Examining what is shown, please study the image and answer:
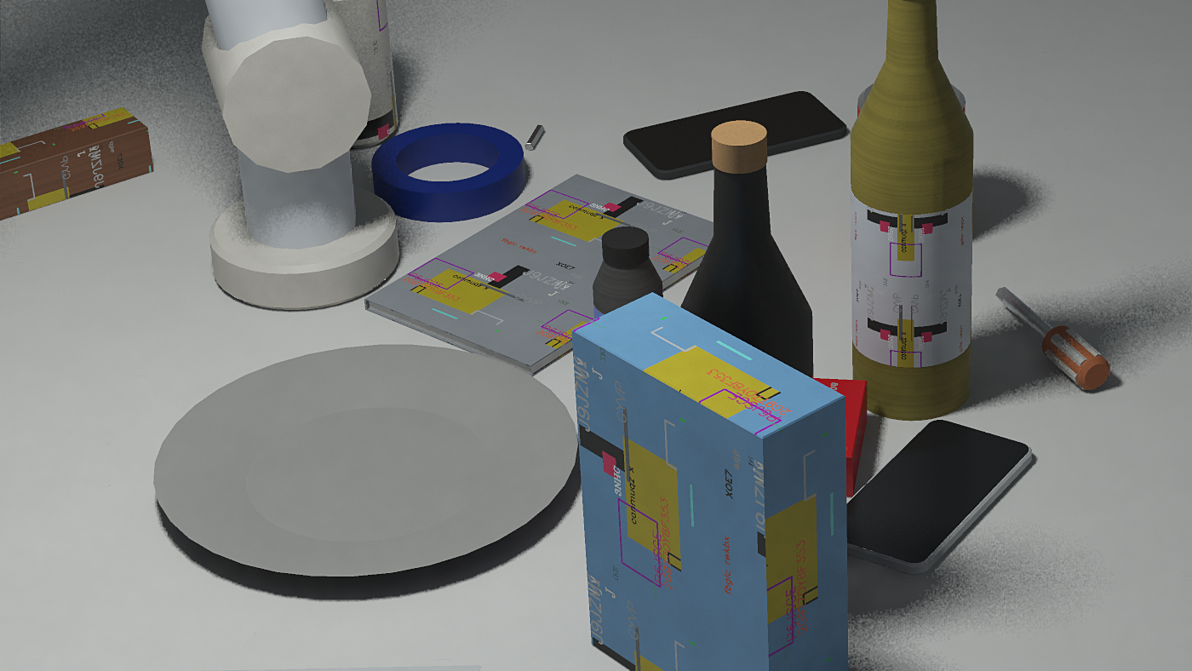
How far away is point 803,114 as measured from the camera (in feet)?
7.620

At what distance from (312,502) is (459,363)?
0.166 metres

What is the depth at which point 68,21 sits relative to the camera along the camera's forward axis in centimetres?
255.7

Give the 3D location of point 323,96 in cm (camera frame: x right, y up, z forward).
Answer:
(-18.3, 16.0, 205.4)

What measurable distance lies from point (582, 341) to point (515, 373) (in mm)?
346

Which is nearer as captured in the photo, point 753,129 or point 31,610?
point 753,129

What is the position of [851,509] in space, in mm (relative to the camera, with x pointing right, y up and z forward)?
(155, -106, 1863)

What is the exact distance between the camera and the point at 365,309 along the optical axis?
6.949 ft

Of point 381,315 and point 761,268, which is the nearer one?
point 761,268

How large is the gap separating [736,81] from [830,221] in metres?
0.242

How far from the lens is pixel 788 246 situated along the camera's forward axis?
216.5 cm

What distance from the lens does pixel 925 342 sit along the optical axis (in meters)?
1.931

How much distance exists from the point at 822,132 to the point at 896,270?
1.329 feet

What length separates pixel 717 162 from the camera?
5.443 ft

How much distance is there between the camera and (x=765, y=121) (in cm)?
231.6

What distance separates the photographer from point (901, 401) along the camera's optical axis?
195.4 centimetres

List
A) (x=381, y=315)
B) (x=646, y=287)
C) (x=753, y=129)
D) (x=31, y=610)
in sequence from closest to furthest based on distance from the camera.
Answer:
(x=753, y=129), (x=31, y=610), (x=646, y=287), (x=381, y=315)
